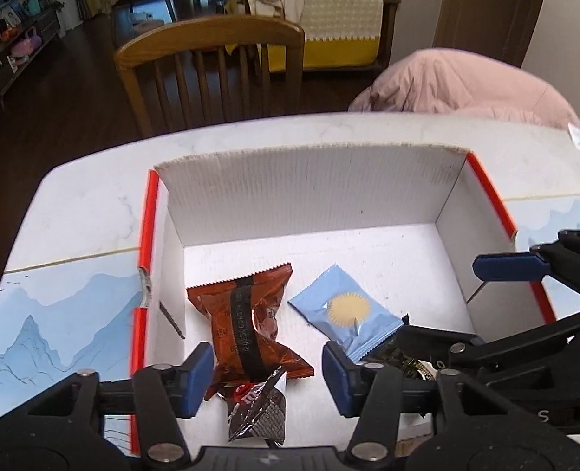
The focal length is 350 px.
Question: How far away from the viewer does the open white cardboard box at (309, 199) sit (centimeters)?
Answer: Around 31.3 cm.

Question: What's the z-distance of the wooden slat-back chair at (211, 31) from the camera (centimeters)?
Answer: The depth is 70.4 cm.

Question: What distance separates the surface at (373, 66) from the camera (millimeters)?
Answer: About 1837 mm.

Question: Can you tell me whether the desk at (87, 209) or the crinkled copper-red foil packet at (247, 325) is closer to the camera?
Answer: The crinkled copper-red foil packet, I think.

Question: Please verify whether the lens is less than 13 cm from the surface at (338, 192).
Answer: No.

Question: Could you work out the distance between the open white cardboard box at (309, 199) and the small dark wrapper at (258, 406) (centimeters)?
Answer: Around 18.3 cm, point to point.

